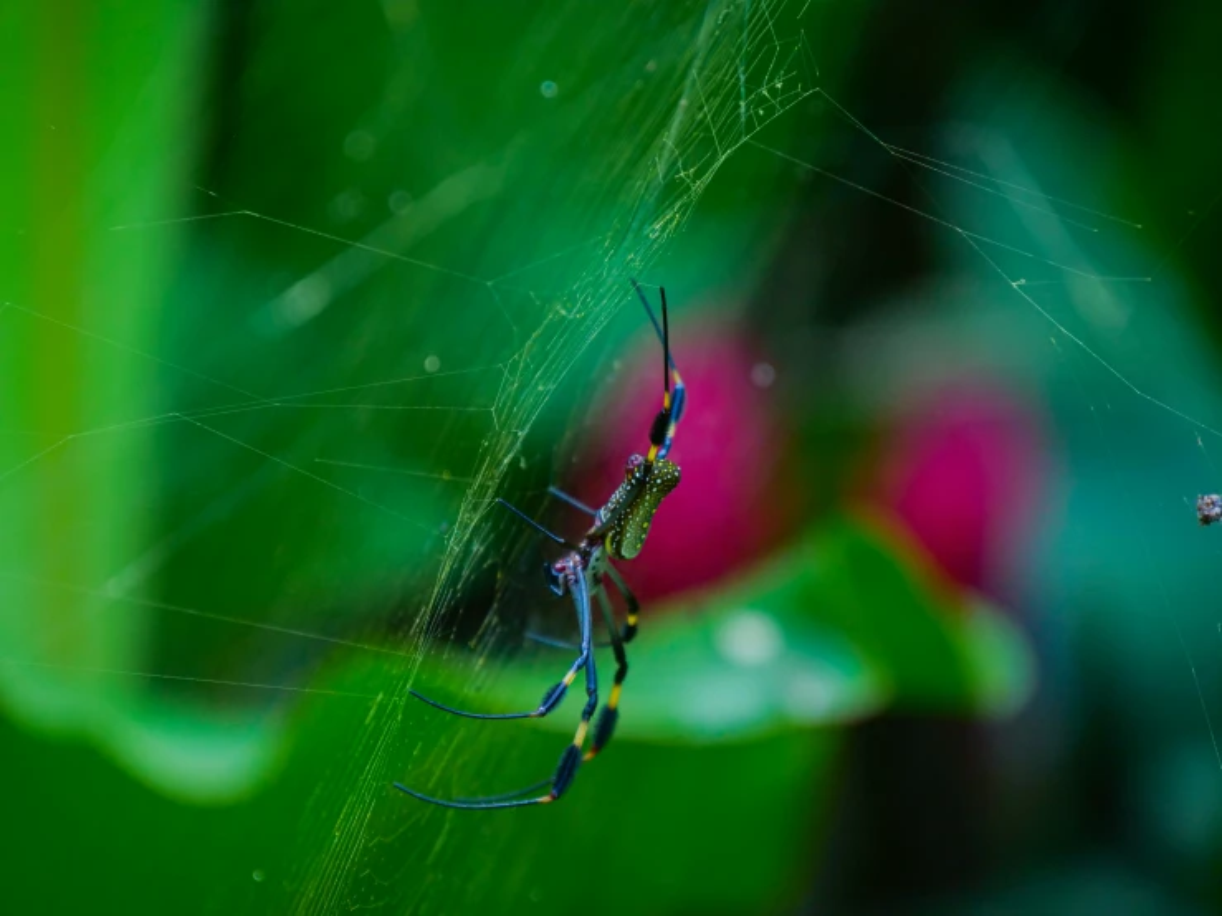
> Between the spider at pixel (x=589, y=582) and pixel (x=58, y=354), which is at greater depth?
the spider at pixel (x=589, y=582)
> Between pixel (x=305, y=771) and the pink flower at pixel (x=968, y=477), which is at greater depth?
the pink flower at pixel (x=968, y=477)
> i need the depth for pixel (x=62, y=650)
about 23.8 cm
